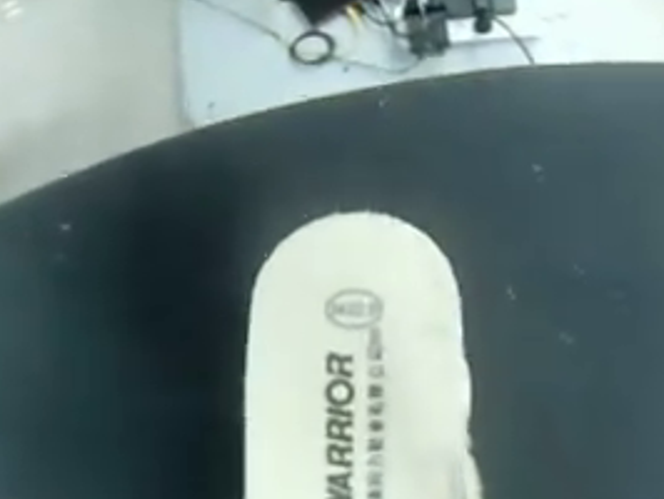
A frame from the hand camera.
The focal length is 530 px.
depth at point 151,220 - 13.2 inches.
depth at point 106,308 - 13.5 inches.
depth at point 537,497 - 11.7 inches.
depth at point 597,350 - 11.4 inches.
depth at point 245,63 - 39.1 inches.
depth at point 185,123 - 41.9 inches.
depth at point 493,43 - 35.6 inches.
